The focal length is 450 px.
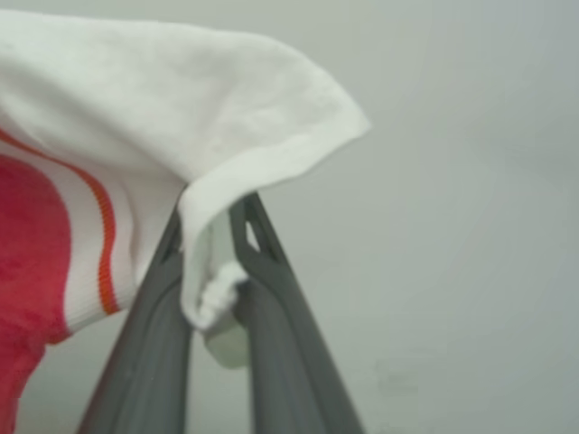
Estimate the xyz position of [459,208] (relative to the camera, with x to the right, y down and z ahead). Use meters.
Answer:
(0.214, -0.013, 0.606)

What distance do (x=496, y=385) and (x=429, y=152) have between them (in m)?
0.35

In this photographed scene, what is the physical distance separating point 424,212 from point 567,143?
188 mm

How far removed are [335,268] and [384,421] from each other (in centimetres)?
25.1

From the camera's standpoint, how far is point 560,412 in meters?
0.70

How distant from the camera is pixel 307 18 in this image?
0.53 metres

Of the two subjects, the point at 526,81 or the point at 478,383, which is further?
the point at 478,383

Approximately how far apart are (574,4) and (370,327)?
1.532ft

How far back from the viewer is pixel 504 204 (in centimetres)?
60.7

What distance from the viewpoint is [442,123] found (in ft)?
1.88

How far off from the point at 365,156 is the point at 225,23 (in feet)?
0.80

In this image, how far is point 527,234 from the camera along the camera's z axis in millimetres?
621

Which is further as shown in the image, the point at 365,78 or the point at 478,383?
the point at 478,383

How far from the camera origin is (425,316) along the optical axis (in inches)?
25.57

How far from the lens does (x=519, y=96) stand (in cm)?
56.9

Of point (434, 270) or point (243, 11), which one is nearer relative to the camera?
point (243, 11)

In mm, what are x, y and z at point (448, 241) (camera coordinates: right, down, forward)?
(203, 29, 618)

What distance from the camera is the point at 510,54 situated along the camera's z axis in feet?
1.82

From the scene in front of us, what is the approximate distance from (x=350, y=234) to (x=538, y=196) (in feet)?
0.78

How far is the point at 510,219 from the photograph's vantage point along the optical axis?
0.61 metres

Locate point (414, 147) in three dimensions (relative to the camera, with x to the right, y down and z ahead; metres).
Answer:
(0.154, -0.089, 0.579)
